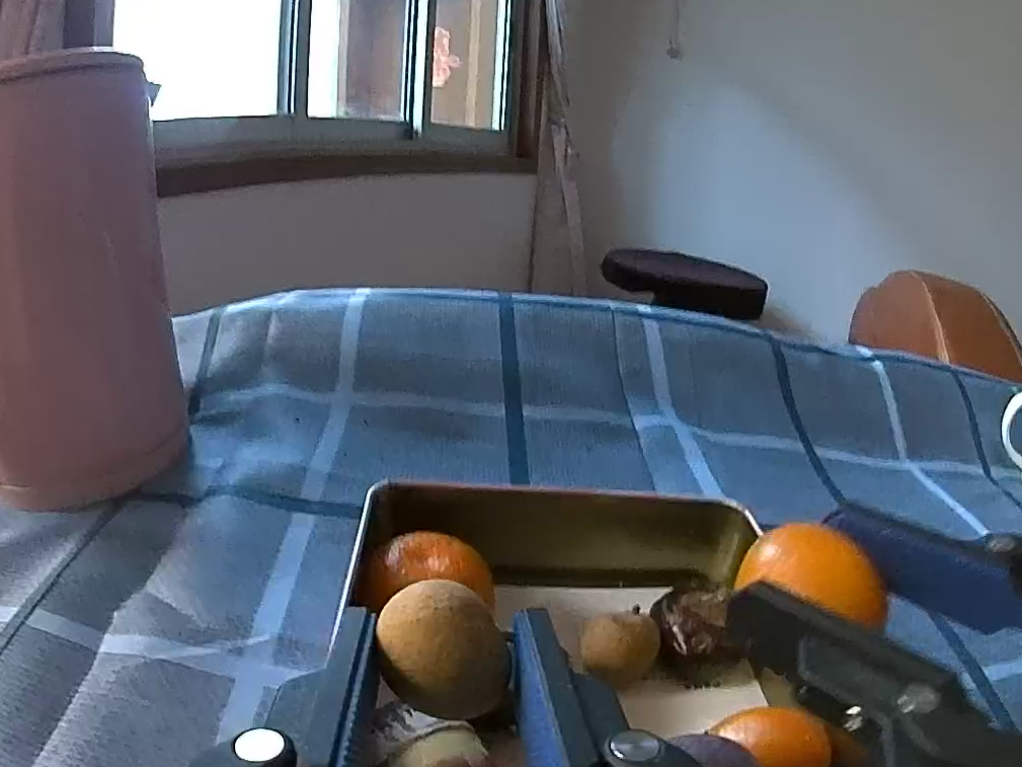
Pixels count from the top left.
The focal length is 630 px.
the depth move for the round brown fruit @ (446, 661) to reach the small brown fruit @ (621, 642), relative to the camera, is farther
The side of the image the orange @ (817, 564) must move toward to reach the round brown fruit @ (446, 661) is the left.
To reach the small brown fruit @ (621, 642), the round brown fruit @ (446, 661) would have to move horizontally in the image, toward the right.
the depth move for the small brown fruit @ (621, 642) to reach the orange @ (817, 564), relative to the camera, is closer
